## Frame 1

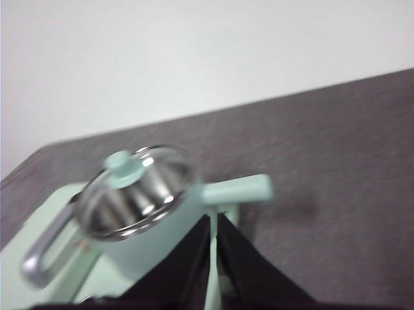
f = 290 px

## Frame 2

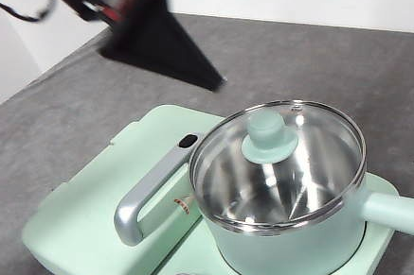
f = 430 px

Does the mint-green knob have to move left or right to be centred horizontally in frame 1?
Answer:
Right.
